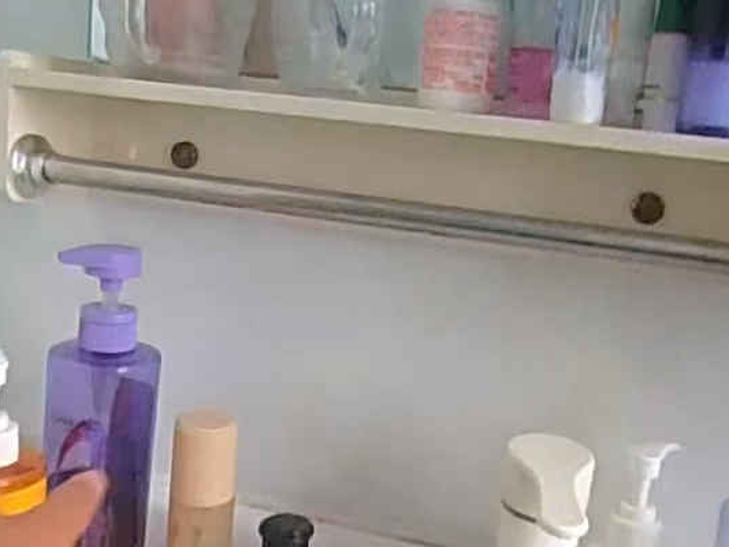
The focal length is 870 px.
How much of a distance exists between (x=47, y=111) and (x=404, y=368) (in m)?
0.298

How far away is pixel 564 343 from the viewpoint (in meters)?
0.580

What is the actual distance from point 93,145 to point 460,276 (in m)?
0.268

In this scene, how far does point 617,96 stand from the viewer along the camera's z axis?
0.491 m

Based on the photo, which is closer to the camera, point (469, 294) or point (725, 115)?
point (725, 115)

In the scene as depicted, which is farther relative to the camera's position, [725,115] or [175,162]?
[175,162]

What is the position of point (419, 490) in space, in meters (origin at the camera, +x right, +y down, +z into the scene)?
(0.039, 0.155, 0.622)

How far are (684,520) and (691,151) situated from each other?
26.5 centimetres

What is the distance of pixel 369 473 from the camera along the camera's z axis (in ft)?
2.085

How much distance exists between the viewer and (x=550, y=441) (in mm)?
500

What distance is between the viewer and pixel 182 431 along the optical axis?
53.1 cm

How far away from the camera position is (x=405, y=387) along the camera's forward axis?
626 mm

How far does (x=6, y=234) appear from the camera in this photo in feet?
2.222

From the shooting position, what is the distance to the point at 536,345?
586mm

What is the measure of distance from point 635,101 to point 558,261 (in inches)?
4.79

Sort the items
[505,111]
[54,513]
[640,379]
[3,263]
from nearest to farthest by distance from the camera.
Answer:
1. [54,513]
2. [505,111]
3. [640,379]
4. [3,263]

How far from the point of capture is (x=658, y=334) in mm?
556

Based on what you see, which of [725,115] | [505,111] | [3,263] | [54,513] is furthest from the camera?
[3,263]

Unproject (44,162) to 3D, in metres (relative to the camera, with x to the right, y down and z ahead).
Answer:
(-0.208, -0.072, 0.573)

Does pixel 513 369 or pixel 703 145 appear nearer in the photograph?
pixel 703 145

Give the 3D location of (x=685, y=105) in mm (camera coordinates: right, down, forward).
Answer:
(169, -88, 451)

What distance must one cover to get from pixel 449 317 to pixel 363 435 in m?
0.110

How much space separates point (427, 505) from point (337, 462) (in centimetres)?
7.4
